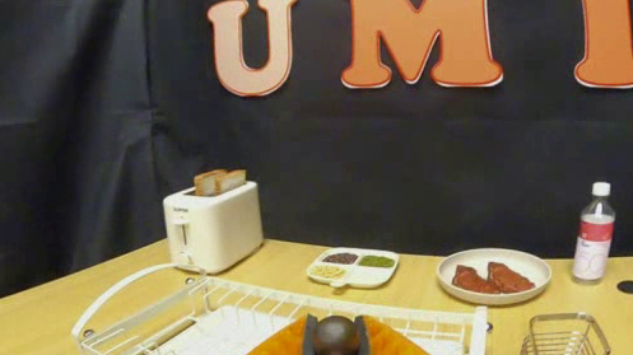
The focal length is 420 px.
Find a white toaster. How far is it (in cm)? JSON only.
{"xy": [212, 224], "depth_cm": 67.3}
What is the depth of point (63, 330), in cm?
46.3
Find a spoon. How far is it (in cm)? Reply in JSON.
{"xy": [336, 348], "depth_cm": 11.6}
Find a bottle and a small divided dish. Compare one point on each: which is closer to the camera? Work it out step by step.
Bottle: at (594, 234), depth ≈ 53.8 cm
Small divided dish: at (353, 266), depth ≈ 68.8 cm
Comparison: 53.8 < 68.8
Closer: bottle
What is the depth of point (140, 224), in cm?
109.6
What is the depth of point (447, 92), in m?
0.791
